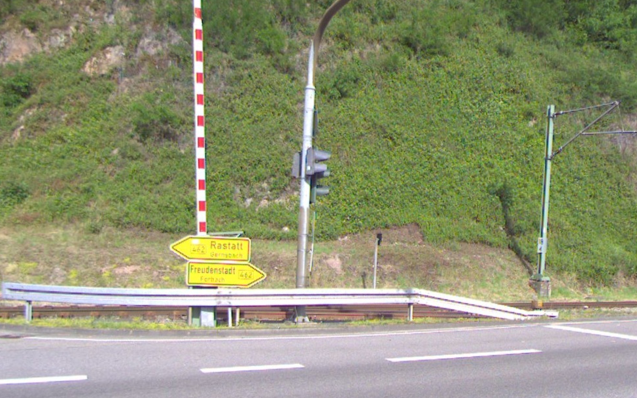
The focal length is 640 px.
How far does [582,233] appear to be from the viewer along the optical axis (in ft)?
102

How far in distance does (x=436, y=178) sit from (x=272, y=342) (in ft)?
73.1

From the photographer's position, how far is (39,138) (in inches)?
1218

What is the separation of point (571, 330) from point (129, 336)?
8665mm

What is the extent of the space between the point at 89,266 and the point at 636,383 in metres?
18.3

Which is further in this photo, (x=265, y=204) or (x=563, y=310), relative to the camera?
(x=265, y=204)

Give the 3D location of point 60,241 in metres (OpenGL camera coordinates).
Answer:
(-8.72, -1.43, -22.70)

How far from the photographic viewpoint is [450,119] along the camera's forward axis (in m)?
35.2

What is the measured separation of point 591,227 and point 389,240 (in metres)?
11.9

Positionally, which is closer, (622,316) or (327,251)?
(622,316)

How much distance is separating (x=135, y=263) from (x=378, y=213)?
1136 centimetres

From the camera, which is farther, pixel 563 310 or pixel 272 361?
pixel 563 310

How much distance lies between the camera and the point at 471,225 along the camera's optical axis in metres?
29.3

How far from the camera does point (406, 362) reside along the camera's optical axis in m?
8.78

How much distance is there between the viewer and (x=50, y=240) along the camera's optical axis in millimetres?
22563

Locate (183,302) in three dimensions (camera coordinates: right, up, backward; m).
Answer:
(-3.43, -2.57, -16.66)

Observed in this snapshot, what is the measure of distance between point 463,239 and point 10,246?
706 inches

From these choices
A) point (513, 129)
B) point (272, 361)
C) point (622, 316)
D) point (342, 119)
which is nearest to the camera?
point (272, 361)

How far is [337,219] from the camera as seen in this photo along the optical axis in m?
28.4

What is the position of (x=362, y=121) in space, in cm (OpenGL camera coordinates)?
(229, 379, -3322)

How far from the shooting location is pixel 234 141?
29669 mm

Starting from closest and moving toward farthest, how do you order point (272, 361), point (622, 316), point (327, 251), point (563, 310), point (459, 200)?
1. point (272, 361)
2. point (622, 316)
3. point (563, 310)
4. point (327, 251)
5. point (459, 200)

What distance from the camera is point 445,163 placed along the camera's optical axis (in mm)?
32562
